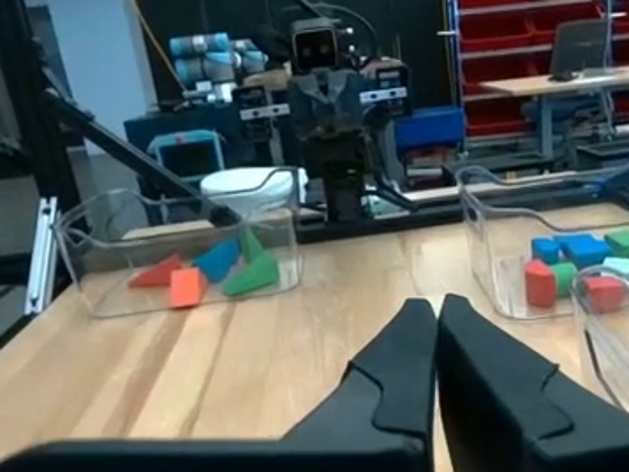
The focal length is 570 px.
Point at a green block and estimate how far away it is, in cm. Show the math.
Pixel: (258, 277)
Endpoints: (224, 285), (277, 265)
Apparent size = sqrt((277 - 224)^2 + (285 - 265)^2) = 57 px
Actual size ≈ 6.0 cm
Distance = focal length * actual size / apparent size = 570 * 6.0 / 57 = 60.0 cm
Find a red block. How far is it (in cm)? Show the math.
Pixel: (540, 273)
Endpoints: (540, 261), (540, 305)
Apparent size = 305 - 261 = 44 px
Actual size ≈ 3.9 cm
Distance = focal length * actual size / apparent size = 570 * 3.9 / 44 = 50.5 cm
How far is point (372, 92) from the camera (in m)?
0.59
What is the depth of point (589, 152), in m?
2.51
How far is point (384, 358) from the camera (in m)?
0.08
